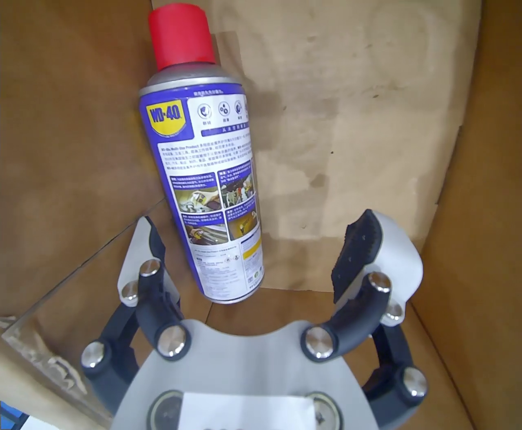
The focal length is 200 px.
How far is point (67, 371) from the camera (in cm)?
7.0
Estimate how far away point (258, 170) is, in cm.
16.9
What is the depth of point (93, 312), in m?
0.09
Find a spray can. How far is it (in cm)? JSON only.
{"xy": [193, 108], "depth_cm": 9.4}
